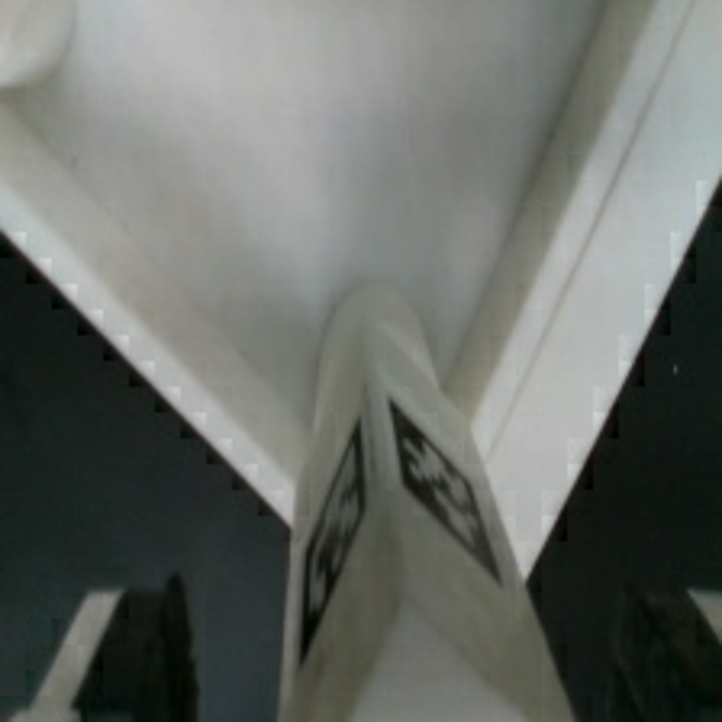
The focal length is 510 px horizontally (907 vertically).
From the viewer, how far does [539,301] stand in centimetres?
12.1

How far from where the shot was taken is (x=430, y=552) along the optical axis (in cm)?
6.9

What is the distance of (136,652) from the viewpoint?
0.226 ft

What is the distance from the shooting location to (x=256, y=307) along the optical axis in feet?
0.48

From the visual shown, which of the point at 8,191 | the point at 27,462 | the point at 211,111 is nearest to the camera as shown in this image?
the point at 8,191

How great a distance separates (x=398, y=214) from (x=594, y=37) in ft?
0.19

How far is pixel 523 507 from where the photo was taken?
130 mm

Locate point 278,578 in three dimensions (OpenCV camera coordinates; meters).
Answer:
(-0.028, 0.041, 0.165)

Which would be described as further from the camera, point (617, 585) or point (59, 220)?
point (617, 585)

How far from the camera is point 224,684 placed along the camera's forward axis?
17.1 centimetres

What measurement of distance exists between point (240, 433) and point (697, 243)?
0.437 feet

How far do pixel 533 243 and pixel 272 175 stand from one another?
70 mm

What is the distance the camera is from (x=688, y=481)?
0.16 meters

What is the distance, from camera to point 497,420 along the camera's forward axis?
0.414 feet

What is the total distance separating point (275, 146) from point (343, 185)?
1.9 centimetres

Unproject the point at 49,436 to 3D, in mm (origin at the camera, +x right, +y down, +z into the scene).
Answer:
(-96, 14, 156)

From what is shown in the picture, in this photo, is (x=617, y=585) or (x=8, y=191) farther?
(x=617, y=585)

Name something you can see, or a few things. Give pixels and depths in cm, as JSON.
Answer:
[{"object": "leg", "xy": [394, 501], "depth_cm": 7.1}]
